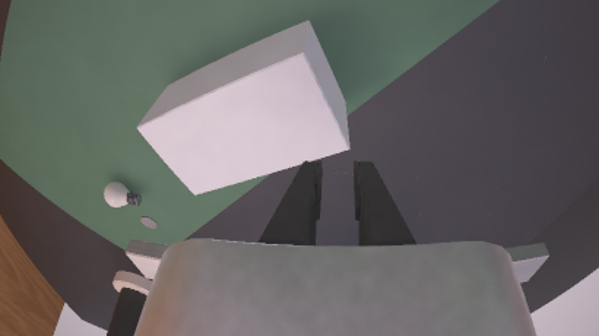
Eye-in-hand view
<question>Quick sanity check: the coin seen at column 149, row 222 more than 600 mm out from the camera? Answer yes or no.</question>
<answer>No</answer>
<question>Guess how far the bulb seen at column 120, row 195 is from the lens. Report lengths in mm. Answer in a sentence.</question>
<answer>The depth of the bulb seen at column 120, row 195 is 261 mm.</answer>
<question>What distance is the box seen at column 250, row 113 from the camera at (mm)? Answer in a sentence.</question>
<answer>The distance from the camera to the box seen at column 250, row 113 is 150 mm.</answer>
<question>Who's farther from the camera here, the point at column 563, row 136 or the point at column 579, row 70? Answer in a sentence.</question>
<answer>Of the point at column 563, row 136 and the point at column 579, row 70, the more distant from the viewpoint is the point at column 563, row 136.</answer>
